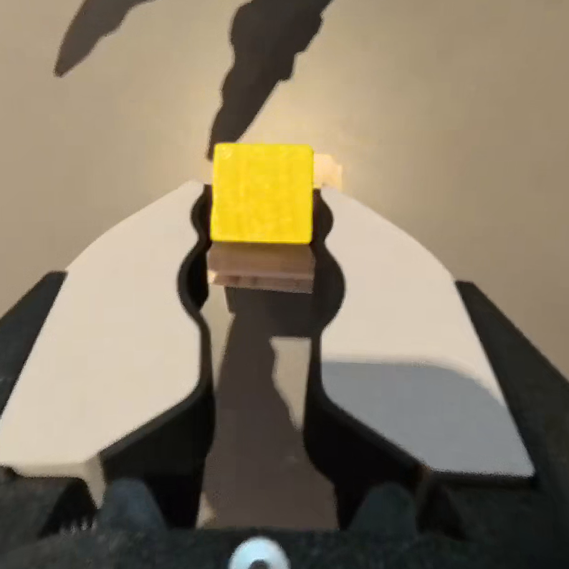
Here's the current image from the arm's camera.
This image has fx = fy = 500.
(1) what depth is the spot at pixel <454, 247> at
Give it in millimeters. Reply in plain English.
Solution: Looks like 243 millimeters.
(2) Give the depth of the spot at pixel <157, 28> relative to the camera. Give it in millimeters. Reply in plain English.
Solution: That's 248 millimeters.
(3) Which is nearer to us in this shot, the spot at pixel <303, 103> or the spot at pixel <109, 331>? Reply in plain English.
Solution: The spot at pixel <109, 331>, I think.
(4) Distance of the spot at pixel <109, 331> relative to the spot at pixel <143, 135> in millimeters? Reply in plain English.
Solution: My estimate is 192 millimeters.
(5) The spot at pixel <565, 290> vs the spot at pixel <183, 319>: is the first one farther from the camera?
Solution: Yes
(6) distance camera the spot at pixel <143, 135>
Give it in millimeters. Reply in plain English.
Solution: Roughly 247 millimeters.
